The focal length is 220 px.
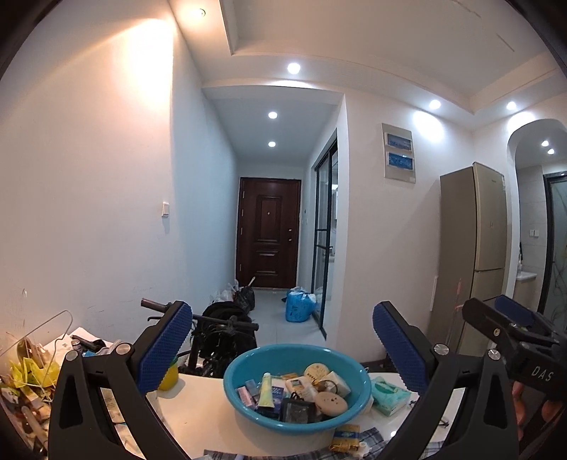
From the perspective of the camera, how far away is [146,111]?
32.69 inches

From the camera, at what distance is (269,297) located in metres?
3.73

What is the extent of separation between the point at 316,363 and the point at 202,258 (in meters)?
1.81

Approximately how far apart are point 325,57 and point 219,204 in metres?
2.10

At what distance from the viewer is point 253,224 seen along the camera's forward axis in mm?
4203

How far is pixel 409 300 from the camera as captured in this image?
1.62m

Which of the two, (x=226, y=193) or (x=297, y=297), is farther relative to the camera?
(x=226, y=193)

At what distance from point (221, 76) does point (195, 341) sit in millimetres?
1941

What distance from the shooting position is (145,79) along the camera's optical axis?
2.338 ft

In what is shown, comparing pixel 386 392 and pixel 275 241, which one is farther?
pixel 275 241

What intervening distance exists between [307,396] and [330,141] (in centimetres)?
232.2

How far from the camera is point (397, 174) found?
5.137 ft

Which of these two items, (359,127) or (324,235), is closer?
(359,127)

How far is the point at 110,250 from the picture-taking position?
726mm

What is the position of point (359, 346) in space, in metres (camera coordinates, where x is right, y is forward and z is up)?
(0.649, 1.609, -0.917)

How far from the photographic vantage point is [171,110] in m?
1.09

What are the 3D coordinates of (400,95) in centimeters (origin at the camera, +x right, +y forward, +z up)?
(107.6, 146.6, 132.7)

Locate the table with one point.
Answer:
[198,418]
